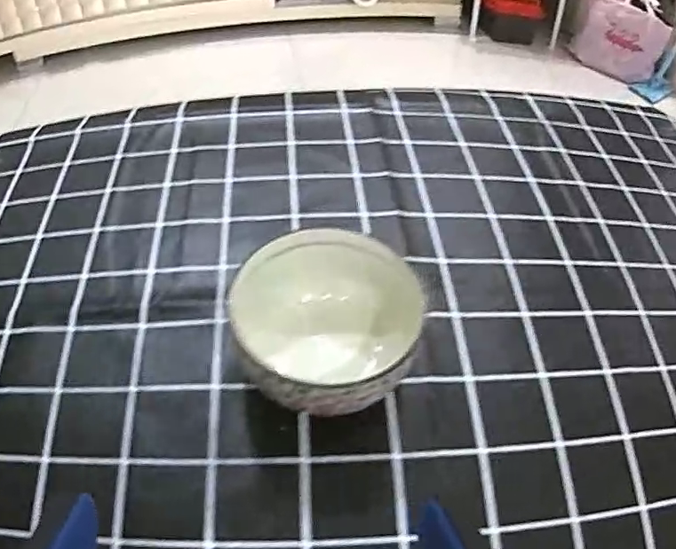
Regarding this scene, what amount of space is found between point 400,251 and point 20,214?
0.310 metres

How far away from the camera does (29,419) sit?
283 mm

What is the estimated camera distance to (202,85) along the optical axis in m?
1.336

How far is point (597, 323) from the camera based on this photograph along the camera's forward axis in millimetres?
352

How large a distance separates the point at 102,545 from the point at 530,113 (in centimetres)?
52.7

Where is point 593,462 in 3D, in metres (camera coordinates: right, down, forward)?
(0.156, 0.104, 0.285)

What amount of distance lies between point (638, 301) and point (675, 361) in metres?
0.054

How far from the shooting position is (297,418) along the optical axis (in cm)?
29.6

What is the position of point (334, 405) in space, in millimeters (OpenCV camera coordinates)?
(-1, 64, 262)

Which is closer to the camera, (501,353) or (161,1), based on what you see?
(501,353)

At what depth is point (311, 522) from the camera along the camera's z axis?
0.258 m

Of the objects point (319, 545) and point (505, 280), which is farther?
point (505, 280)

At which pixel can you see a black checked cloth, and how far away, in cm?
(167, 251), 37.5 cm

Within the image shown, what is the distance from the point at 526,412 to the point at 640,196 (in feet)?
0.896

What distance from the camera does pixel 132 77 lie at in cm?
137.6

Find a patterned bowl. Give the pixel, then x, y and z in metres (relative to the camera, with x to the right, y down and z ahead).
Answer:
(329, 331), at (-0.005, 0.034, 0.327)

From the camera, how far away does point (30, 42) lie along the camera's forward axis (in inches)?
54.20

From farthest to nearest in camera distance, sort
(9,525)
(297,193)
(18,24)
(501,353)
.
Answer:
(18,24) > (297,193) > (501,353) > (9,525)

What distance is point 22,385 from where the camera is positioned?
29.8cm
